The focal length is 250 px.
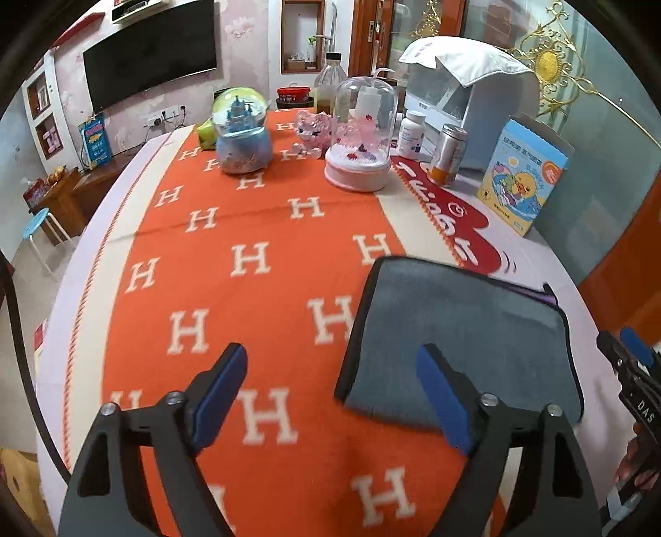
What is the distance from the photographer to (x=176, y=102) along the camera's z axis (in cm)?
133.2

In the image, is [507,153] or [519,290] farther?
[507,153]

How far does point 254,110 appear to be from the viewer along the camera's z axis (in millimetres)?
341

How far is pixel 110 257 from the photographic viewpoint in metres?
0.278

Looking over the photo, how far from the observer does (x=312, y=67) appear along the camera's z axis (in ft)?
4.520

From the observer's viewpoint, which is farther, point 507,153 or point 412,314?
point 507,153

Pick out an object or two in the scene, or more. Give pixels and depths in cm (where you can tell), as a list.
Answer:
- snow globe (242, 136): 34.9 cm
- pill bottle (411, 134): 43.0 cm
- orange H-patterned cloth (248, 264): 28.2 cm
- towel (463, 326): 23.4 cm
- glass dome (360, 153)

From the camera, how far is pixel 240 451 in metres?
0.167

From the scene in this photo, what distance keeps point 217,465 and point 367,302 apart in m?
0.207

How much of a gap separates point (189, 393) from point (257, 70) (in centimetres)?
207.7

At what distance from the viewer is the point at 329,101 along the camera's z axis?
0.431 m

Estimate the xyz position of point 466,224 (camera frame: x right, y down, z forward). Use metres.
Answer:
(0.219, -0.088, 0.357)

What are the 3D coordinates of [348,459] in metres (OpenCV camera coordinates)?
(0.016, 0.146, 0.170)

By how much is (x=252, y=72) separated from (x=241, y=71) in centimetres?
9.0

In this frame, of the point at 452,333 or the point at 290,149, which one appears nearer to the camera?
the point at 452,333

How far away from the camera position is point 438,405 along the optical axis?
0.085 m

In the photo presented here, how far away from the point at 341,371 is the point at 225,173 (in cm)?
38.8

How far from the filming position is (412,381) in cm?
18.9
